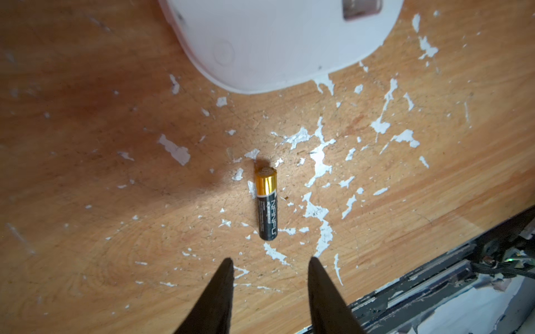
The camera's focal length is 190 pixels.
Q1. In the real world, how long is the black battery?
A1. Roughly 0.050 m

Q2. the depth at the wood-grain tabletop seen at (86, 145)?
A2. Roughly 0.093 m

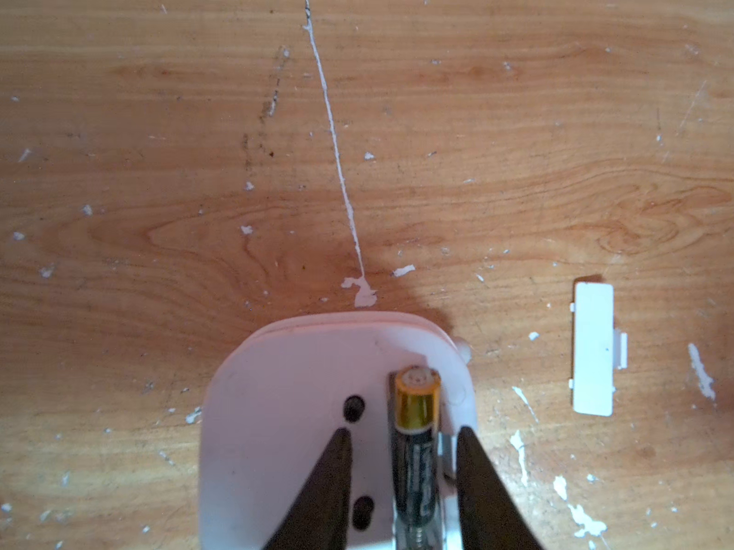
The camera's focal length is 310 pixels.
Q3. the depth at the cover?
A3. Roughly 0.146 m

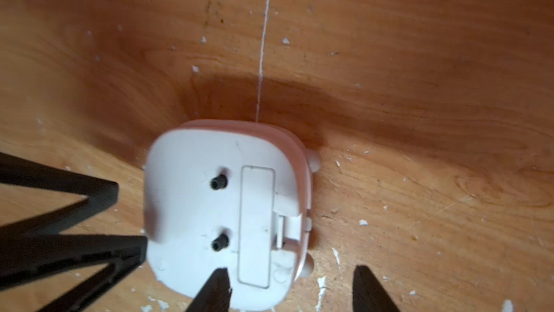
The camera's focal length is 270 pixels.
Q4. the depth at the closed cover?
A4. Roughly 0.136 m

